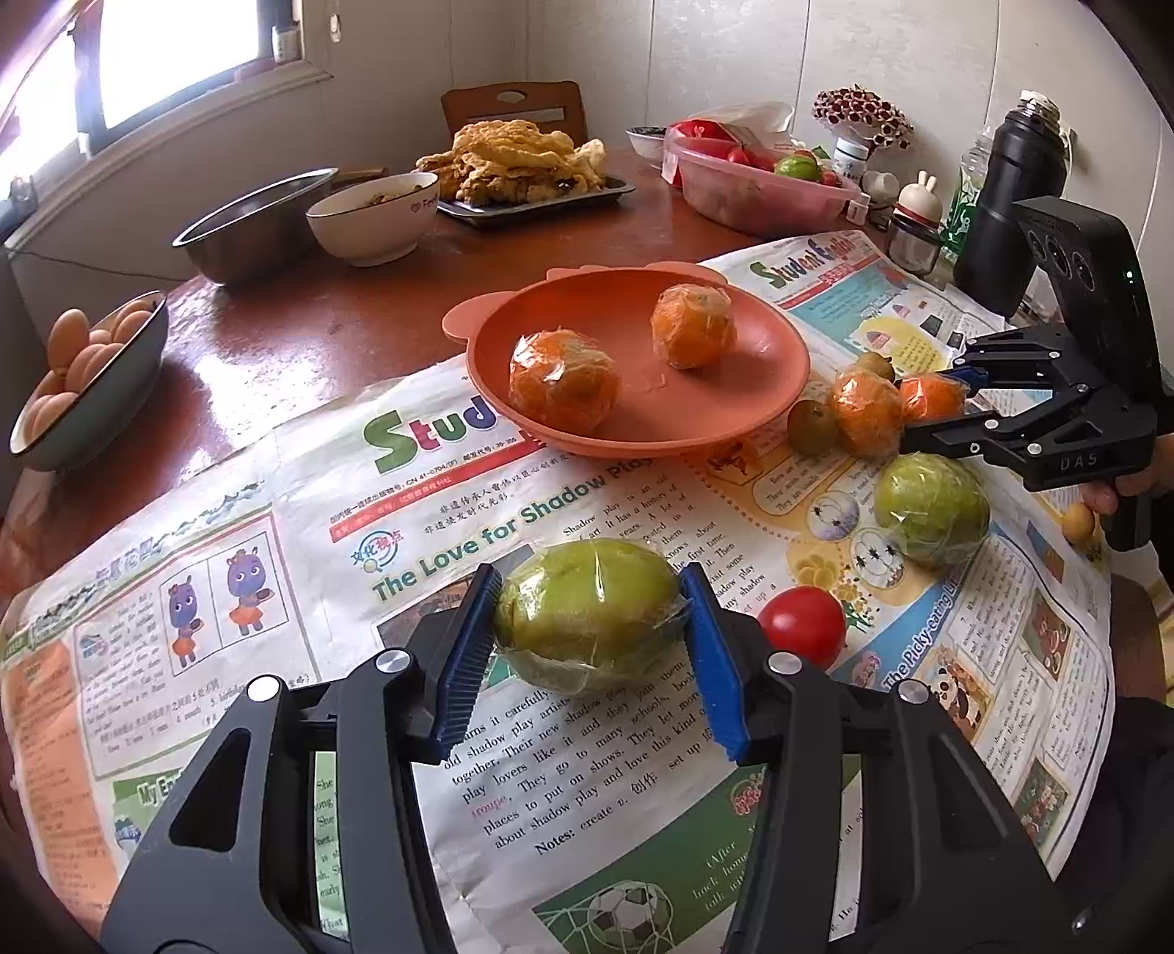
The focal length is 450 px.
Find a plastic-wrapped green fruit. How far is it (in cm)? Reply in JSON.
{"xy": [588, 614], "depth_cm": 9.7}
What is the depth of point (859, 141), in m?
0.526
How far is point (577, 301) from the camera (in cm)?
22.9
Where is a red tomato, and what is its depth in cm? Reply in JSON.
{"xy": [805, 624], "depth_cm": 10.9}
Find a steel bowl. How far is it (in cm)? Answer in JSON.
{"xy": [258, 233], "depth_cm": 27.4}
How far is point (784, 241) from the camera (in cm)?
32.9
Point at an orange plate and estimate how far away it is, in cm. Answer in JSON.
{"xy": [666, 412], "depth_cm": 19.4}
